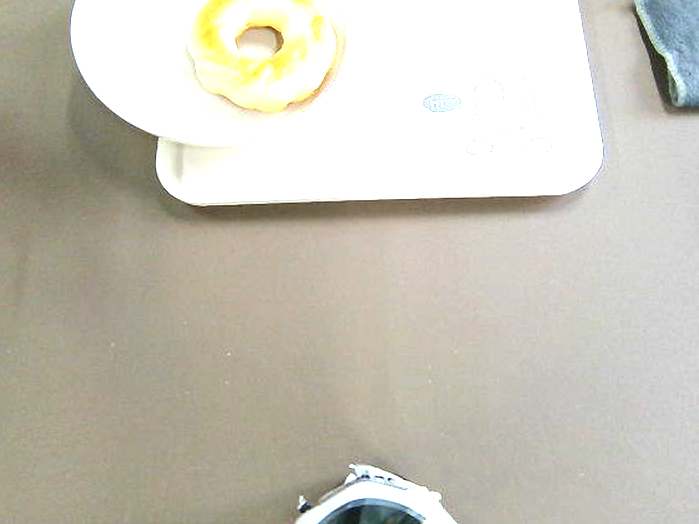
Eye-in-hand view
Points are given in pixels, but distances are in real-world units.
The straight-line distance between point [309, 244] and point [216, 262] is 64 mm.
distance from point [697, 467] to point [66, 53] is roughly 523 mm
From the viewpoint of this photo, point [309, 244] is 393 mm away.
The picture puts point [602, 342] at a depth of 365 mm.
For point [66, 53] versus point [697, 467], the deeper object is point [66, 53].
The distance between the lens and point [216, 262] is 391 mm.
